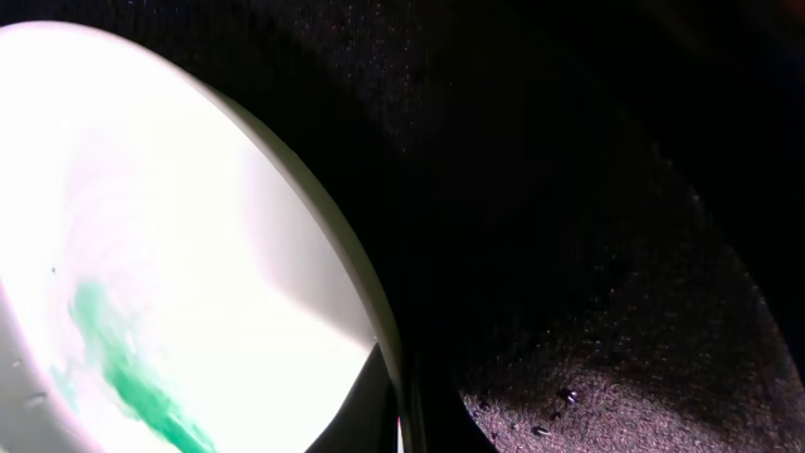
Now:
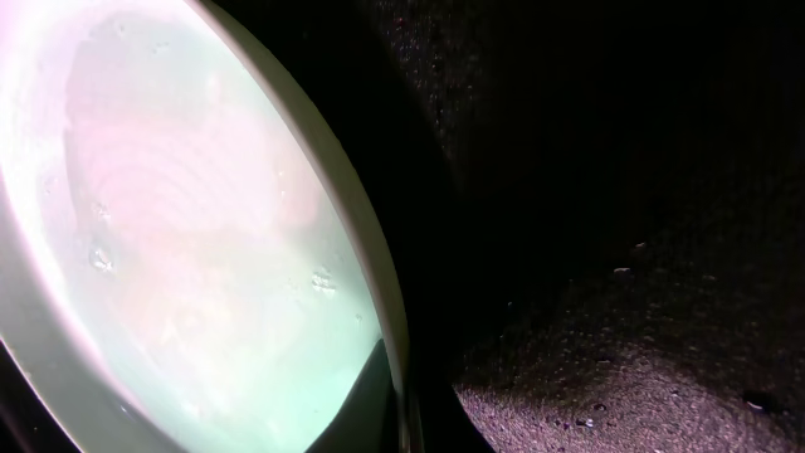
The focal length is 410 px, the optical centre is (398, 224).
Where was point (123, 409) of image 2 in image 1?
out of view
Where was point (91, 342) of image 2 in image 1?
out of view
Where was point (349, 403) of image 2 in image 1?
on the gripper
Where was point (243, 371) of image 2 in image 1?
out of view
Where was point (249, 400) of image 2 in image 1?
out of view
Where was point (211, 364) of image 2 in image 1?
out of view
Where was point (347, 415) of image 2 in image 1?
on the gripper
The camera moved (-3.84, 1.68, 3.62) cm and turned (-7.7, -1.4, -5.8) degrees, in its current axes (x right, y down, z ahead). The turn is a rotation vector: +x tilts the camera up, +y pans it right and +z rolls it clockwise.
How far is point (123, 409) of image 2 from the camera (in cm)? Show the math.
Match in image 1: out of view, so can't triangulate
Depth ≈ 17.0 cm
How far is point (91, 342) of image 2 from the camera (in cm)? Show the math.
Match in image 1: out of view, so can't triangulate
Depth ≈ 16.6 cm
